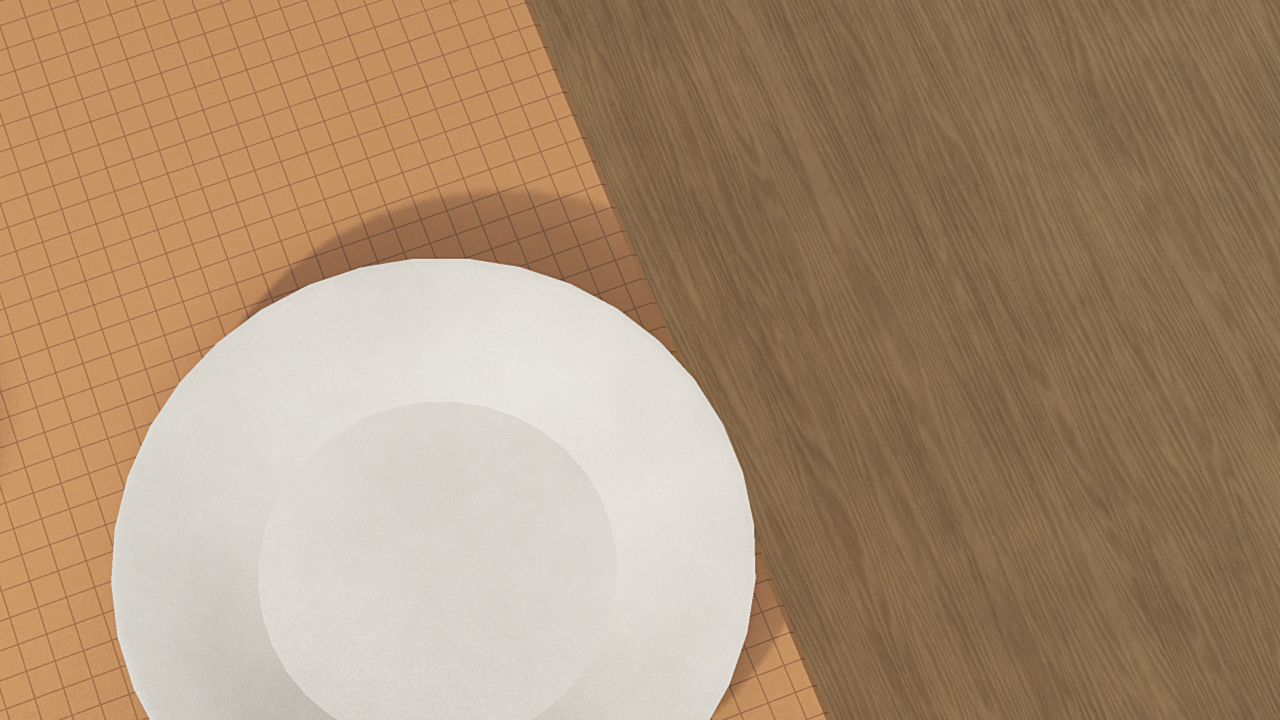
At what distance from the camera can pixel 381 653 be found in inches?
31.43

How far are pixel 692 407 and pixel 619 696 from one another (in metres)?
0.10

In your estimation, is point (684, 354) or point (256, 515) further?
point (684, 354)

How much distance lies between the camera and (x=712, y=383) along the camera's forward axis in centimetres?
150.2

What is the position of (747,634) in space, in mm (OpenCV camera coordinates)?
(34, 87, 807)

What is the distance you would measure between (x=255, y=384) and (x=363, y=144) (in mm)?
99

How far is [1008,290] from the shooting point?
1.53 metres

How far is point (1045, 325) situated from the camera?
1518mm

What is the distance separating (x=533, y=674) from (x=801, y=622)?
2.191 ft

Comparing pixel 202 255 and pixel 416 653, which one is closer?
pixel 416 653

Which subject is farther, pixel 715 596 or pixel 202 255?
pixel 202 255

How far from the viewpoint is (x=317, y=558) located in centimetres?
80.9

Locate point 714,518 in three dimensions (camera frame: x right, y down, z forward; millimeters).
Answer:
(24, 50, 801)

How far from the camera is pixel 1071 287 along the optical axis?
5.011 ft

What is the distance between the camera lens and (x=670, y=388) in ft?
2.67

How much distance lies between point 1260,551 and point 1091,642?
0.12 metres

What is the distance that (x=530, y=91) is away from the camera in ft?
2.87
